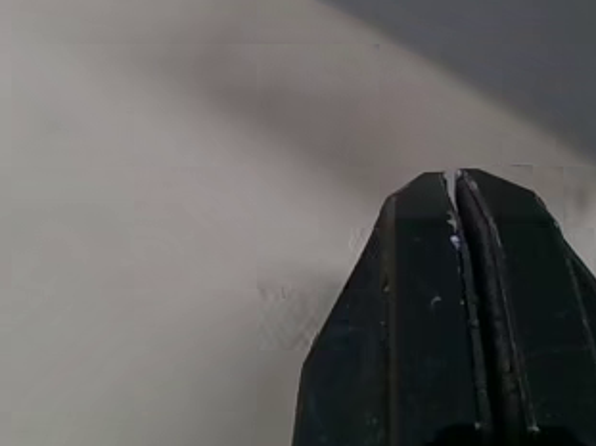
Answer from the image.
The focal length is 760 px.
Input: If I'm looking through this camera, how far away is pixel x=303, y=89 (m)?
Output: About 0.126m from the camera.
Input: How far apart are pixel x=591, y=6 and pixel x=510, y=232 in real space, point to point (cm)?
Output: 4.9cm or so.
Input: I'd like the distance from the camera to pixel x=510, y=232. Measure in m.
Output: The camera is 0.072m from pixel x=510, y=232.
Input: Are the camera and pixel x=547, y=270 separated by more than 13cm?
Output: nope
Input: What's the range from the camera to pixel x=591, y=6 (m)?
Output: Pixel x=591, y=6 sits about 0.102m away.
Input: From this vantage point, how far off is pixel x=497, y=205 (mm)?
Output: That's 77mm.
